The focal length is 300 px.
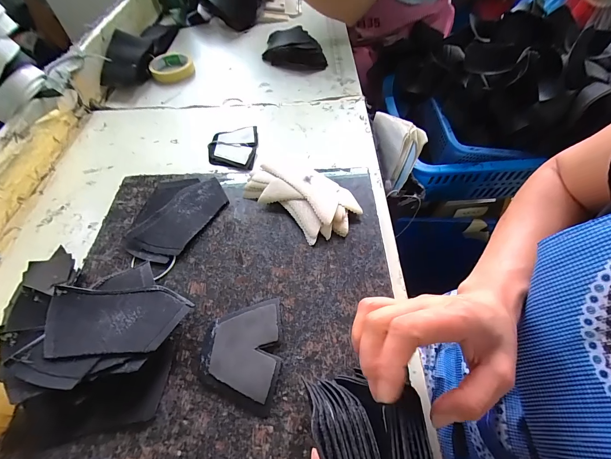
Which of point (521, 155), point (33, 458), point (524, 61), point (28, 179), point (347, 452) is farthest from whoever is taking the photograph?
point (521, 155)

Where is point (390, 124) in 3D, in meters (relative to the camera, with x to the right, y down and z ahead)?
(0.147, -0.182, 0.511)

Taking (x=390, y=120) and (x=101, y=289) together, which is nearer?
(x=101, y=289)

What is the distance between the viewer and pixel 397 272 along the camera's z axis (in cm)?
35.7

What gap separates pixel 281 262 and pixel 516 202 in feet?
0.914

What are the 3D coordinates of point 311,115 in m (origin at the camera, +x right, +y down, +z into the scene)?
(0.010, -0.207, 0.537)

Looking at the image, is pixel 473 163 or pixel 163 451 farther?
pixel 473 163

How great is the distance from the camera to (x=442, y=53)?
665 mm

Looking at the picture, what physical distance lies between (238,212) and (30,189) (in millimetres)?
341

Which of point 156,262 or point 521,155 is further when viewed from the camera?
point 521,155

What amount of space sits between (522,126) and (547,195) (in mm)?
409

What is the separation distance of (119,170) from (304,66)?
42.7 centimetres

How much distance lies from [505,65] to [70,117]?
83.6 centimetres

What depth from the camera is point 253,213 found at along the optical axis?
0.390 m

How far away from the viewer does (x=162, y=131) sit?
534 mm

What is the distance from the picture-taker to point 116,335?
0.892 feet

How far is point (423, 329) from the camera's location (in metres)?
0.192

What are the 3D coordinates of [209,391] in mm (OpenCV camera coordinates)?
(-88, 148, 270)

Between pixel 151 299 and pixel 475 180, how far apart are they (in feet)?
2.348

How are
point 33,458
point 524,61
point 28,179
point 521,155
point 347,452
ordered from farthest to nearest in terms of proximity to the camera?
point 521,155, point 524,61, point 28,179, point 33,458, point 347,452

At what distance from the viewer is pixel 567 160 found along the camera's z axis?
31.5 centimetres

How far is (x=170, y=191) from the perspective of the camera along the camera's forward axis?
407mm

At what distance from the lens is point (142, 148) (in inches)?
20.27
